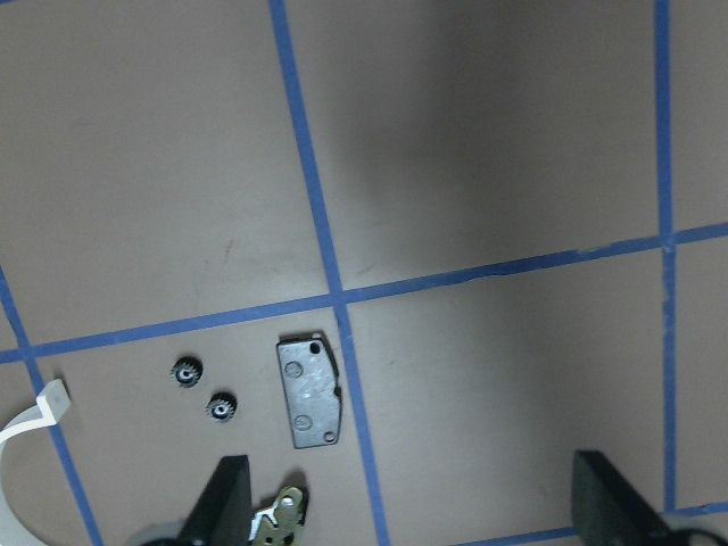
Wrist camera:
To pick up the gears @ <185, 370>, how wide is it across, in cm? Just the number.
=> 2.2
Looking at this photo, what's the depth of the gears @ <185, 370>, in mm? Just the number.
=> 398
